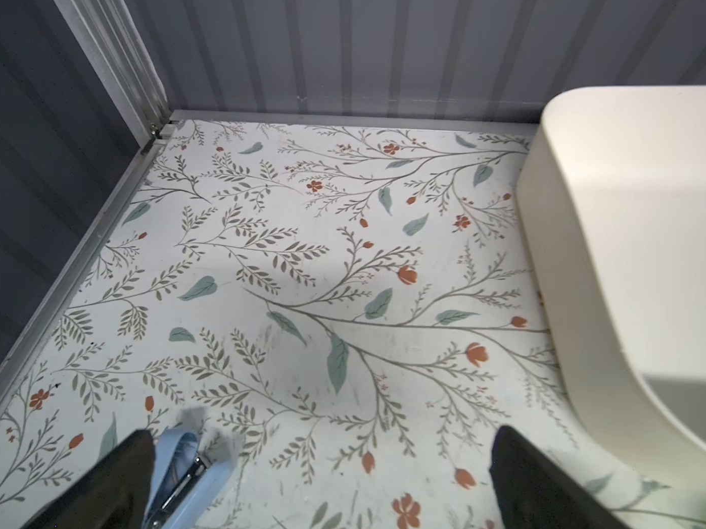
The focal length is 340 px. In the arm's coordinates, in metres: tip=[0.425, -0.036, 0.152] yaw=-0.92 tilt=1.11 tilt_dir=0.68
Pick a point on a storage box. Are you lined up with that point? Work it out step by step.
Storage box: at (675, 239)
Spot straight below the gripper: (335, 486)
Error right in the image ≈ 0.276 m
Error up in the image ≈ 0.152 m
Image right, in the arm's axes = (cos(yaw), sin(yaw)) = (cos(-0.92), sin(-0.92)) = (0.606, -0.796)
Image up, in the arm's axes = (-sin(yaw), cos(yaw)) = (0.796, 0.606)
Move = error right × image right + error up × image up = 0.276 × (0.606, -0.796) + 0.152 × (0.796, 0.606) = (0.288, -0.128) m
Goal = tip + move = (0.425, -0.036) + (0.288, -0.128) = (0.713, -0.164) m
Distance to move = √(0.288² + (-0.128)²) = 0.315 m
Lined up (within 0.02 m)? 0.315 ≥ 0.02, so no
